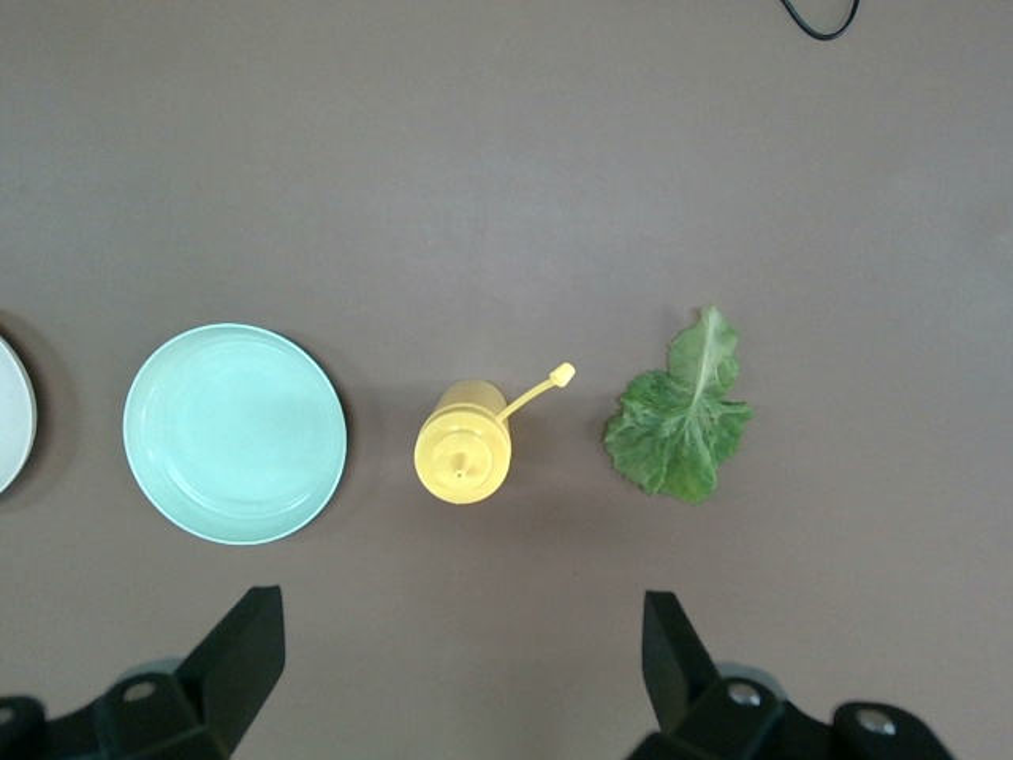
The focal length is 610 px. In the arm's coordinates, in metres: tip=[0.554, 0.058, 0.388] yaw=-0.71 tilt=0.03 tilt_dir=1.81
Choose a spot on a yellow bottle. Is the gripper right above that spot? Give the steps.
Yellow bottle: at (462, 447)
Going straight down, the gripper lands at: (498, 439)
Offset right in the picture ≈ -0.022 m
Offset up in the picture ≈ -0.003 m
Picture right, in the arm's axes = (cos(yaw), sin(yaw)) = (cos(-0.71), sin(-0.71)) = (0.758, -0.652)
Picture up, in the arm's axes = (-sin(yaw), cos(yaw)) = (0.652, 0.758)
Move = offset right × picture right + offset up × picture up = -0.022 × (0.758, -0.652) + (-0.003) × (0.652, 0.758) = (-0.019, 0.012) m
Target = tip + move = (0.554, 0.058) + (-0.019, 0.012) = (0.535, 0.070) m
Length of the move = √((-0.019)² + 0.012²) = 0.022 m
Lined up (within 0.02 m)? 0.022 ≥ 0.02, so no
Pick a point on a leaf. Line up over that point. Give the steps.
Leaf: at (670, 436)
Going straight down, the gripper lands at: (498, 439)
Offset right in the picture ≈ 0.145 m
Offset up in the picture ≈ -0.026 m
Picture right, in the arm's axes = (cos(yaw), sin(yaw)) = (cos(-0.71), sin(-0.71)) = (0.758, -0.652)
Picture up, in the arm's axes = (-sin(yaw), cos(yaw)) = (0.652, 0.758)
Move = offset right × picture right + offset up × picture up = 0.145 × (0.758, -0.652) + (-0.026) × (0.652, 0.758) = (0.093, -0.114) m
Target = tip + move = (0.554, 0.058) + (0.093, -0.114) = (0.647, -0.056) m
Length of the move = √(0.093² + (-0.114)²) = 0.147 m
Already lined up (within 0.02 m)? 0.147 ≥ 0.02, so no
